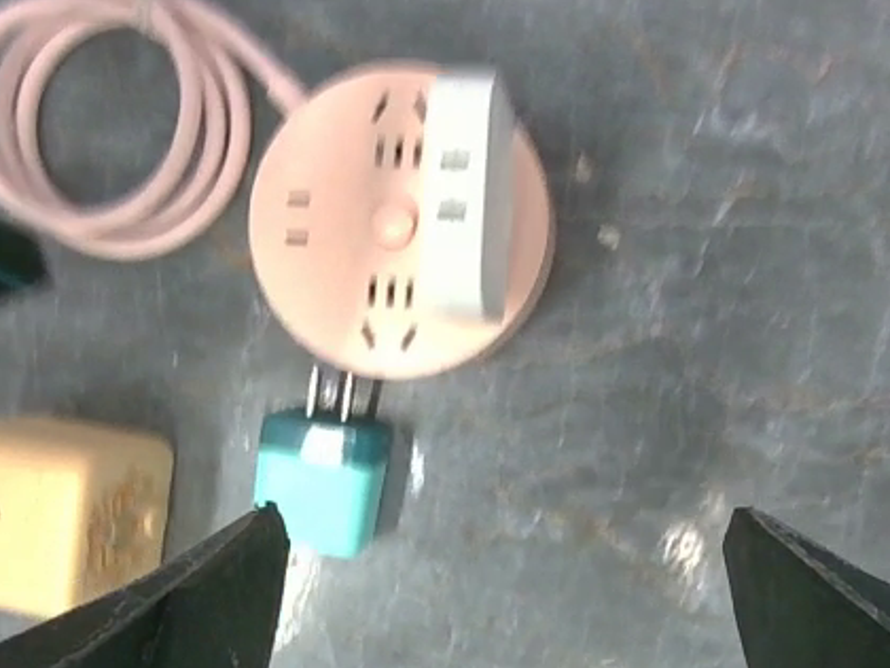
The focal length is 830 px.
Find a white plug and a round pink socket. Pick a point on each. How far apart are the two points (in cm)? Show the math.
White plug: at (460, 198), depth ≈ 21.0 cm
Round pink socket: at (399, 217), depth ≈ 26.9 cm
Gap in the image plane ≈ 2.6 cm
Depth gap = 26.9 − 21.0 = 5.9 cm
Straight-line distance = √(gap in the image plane² + depth gap²) = √(2.6² + 5.9²) = 6.4 cm
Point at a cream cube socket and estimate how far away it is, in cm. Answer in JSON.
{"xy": [39, 514], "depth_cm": 26.1}
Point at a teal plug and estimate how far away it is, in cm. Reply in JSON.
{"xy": [325, 482], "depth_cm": 28.1}
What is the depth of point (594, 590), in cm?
30.0
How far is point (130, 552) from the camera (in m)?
0.292
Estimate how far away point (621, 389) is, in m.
0.294
